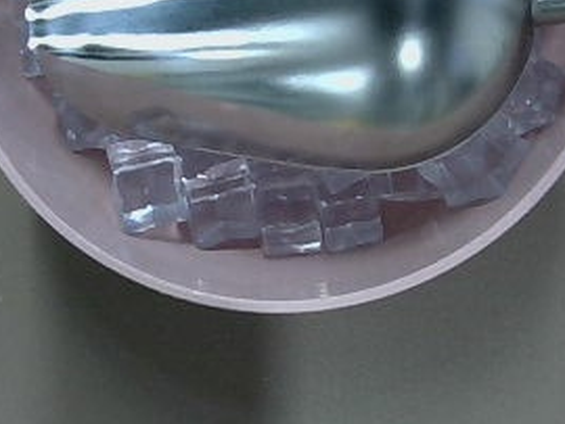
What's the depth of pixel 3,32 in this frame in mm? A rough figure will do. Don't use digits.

three hundred six millimetres

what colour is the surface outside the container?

Dull grey-green

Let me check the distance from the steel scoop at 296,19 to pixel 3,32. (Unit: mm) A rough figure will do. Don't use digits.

one hundred one millimetres

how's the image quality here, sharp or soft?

A bit soft and grainy

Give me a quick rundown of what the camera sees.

A round pale pink bowl holds a bunch of clear, ice-like cubes. A shiny metal scoop lies over them, covering much of the bowl. Below the bowl is a plain grey-green surface.

